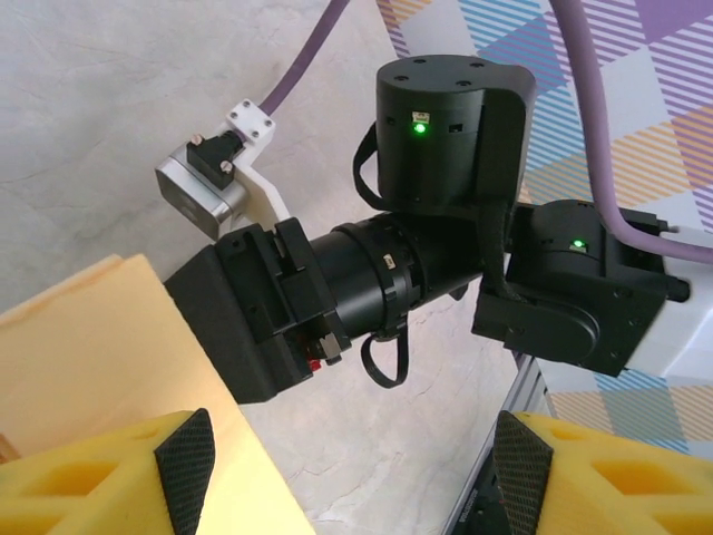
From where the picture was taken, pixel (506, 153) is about 18.6 cm away.
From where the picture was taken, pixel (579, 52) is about 13.0 cm away.
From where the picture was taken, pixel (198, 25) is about 33.1 cm away.
